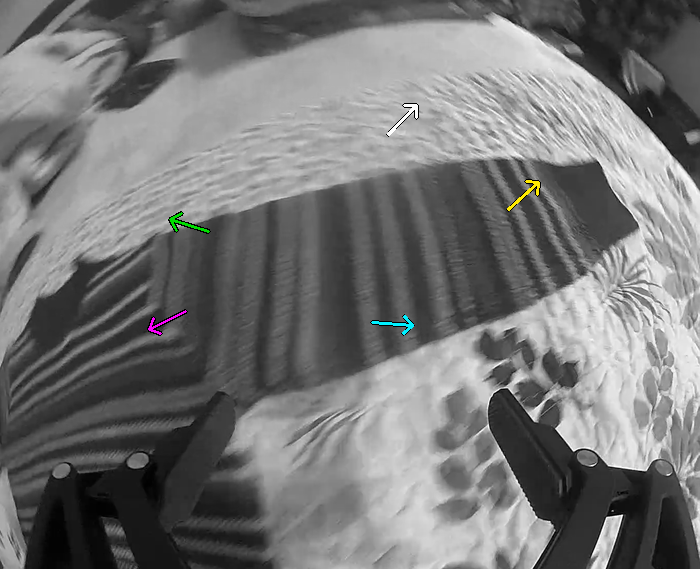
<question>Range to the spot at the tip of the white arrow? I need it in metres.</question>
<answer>Around 0.317 m.</answer>
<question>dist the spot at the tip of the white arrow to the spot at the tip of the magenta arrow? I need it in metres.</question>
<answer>They're about 0.360 m apart.</answer>
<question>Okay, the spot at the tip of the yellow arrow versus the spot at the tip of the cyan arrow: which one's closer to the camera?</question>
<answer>Pretty sure it's the spot at the tip of the cyan arrow.</answer>
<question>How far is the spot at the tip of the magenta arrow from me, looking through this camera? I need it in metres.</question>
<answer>Depth: 0.239 m.</answer>
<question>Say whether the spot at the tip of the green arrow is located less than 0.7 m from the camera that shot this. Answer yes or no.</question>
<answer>yes</answer>
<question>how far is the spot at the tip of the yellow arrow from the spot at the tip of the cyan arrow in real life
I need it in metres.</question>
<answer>I get 0.188 m.</answer>
